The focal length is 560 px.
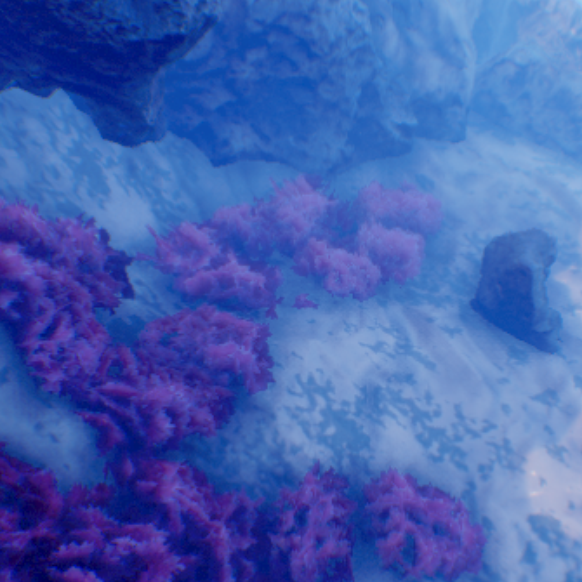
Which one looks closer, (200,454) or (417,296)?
(200,454)

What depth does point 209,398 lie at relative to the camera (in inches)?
260

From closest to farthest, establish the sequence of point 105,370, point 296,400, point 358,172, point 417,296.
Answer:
point 105,370, point 296,400, point 417,296, point 358,172

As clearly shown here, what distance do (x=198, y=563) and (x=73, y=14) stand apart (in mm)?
5251

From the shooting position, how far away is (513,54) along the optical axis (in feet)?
45.7

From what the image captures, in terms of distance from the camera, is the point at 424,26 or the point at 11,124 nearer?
the point at 11,124

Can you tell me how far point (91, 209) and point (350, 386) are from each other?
4464 millimetres

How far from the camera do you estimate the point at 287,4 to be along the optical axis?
9476 mm

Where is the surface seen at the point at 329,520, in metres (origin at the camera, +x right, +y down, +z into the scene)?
(0.47, 2.72, 6.36)

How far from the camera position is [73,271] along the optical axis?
6.21 m

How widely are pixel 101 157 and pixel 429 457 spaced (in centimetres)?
667

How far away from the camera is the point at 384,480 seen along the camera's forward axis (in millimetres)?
6846

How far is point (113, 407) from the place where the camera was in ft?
18.3

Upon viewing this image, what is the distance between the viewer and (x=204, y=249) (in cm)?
865

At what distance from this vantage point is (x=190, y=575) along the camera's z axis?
5059 millimetres

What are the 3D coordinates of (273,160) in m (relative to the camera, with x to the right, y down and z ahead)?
(-0.27, -2.52, 11.31)

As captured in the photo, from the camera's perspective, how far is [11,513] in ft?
13.5

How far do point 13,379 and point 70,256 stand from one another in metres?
1.46

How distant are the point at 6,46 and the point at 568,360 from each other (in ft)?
29.5

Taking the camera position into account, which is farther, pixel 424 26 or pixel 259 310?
pixel 424 26

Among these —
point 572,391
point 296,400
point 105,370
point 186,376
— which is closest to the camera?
point 105,370

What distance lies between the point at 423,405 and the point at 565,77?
10282 mm

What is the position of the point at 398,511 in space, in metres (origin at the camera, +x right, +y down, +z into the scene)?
(1.33, 2.71, 6.49)
